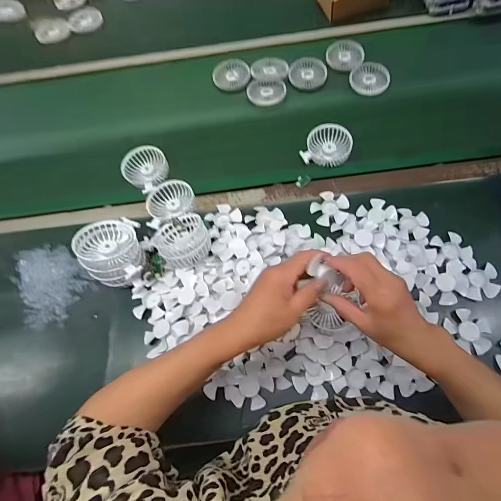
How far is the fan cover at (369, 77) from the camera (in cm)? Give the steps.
Edge pixels: (348, 79), (390, 79)
Real span ≈ 9.7 cm
Span in pixels = 390 - 348 = 42 px
Focal length ≈ 320 px
Distance = focal length · real span / span in pixels = 320 · 9.7 / 42 = 73.9 cm
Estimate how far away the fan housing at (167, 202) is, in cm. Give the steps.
Edge pixels: (147, 210), (193, 190)
Real span ≈ 9.8 cm
Span in pixels = √((193 - 147)² + (210 - 190)²) = 50 px
Distance = focal length · real span / span in pixels = 320 · 9.8 / 50 = 62.7 cm
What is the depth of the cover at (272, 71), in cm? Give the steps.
Edge pixels: (250, 69), (289, 68)
Real span ≈ 9.3 cm
Span in pixels = √((289 - 250)² + (69 - 68)²) = 39 px
Distance = focal length · real span / span in pixels = 320 · 9.3 / 39 = 76.3 cm
